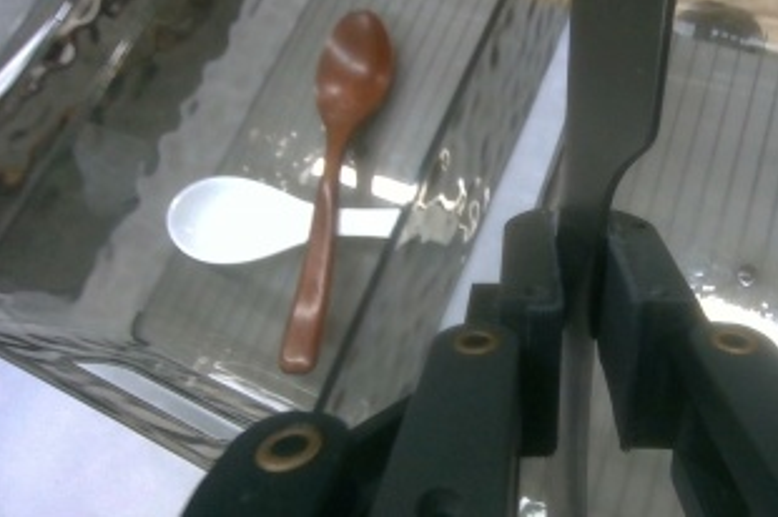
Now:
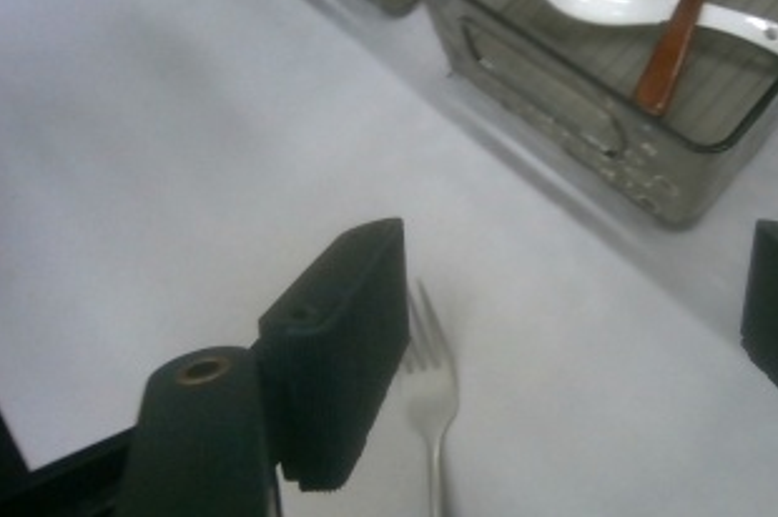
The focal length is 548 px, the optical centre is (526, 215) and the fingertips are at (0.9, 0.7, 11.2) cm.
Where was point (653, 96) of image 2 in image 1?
[299, 346]
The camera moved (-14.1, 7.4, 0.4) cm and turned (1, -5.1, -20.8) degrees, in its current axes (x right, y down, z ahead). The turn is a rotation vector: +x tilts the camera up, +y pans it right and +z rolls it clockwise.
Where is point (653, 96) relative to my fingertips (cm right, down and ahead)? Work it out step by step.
Match in image 1: (299, 346)
Lens distortion: small
Without the rotation = (299, 346) rotated by (-1, 5.1, 20.8) degrees = (321, 273)
Shift in x = 321 - 653 = -332 px
Pixels from centre = 321 - 526 = -205 px
Depth = (focal length * move right - pixels from centre * move ahead) / shift = (548 * (-14.1) - (-205) * 0.4) / (-332) = (-7726.8 - (-82)) / (-332) = -7644.8 / (-332) = 23.0 cm
Right of the camera = (x - centre x) * depth / focal length = (653 - 526) * 23.0 / 548 = 5.3 cm
Down from the camera = (y - centre y) * depth / focal length = (96 - 215) * 23.0 / 548 = -5.0 cm
From the fingertips = (right, down, depth) - fingertips = (5.3, -5.0, 23.0) - (0.9, 0.7, 11.2) = (4.4, -5.7, 11.8) cm
Is that point where the fingertips would close? no
